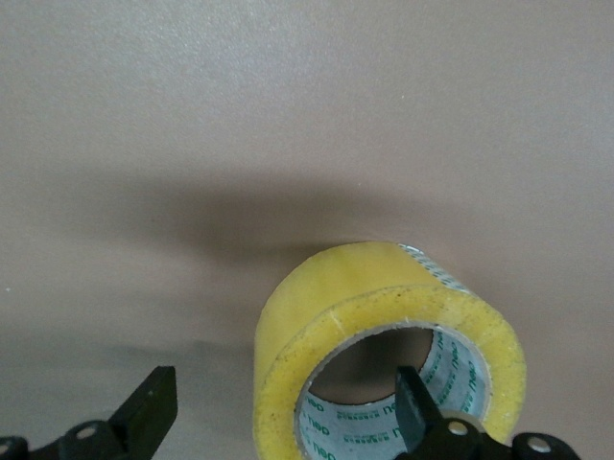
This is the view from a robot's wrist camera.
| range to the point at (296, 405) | 13 centimeters. |
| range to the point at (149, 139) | 14 centimeters. |
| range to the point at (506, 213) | 17 centimeters. |
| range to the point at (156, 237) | 15 centimeters. |
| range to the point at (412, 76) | 15 centimeters. |
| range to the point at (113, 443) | 10 centimeters. |
